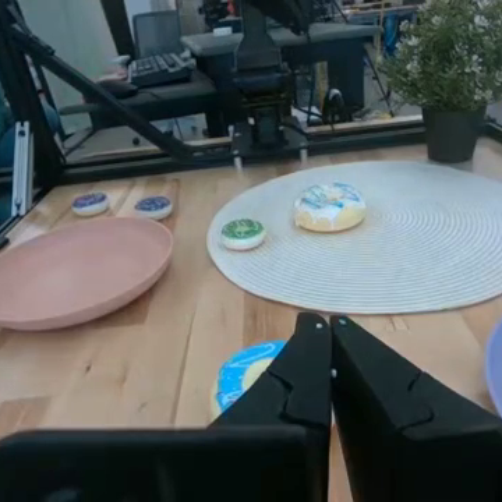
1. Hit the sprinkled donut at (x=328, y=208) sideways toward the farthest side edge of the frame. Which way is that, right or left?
left
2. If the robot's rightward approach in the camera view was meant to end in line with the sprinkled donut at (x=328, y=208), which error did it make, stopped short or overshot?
stopped short
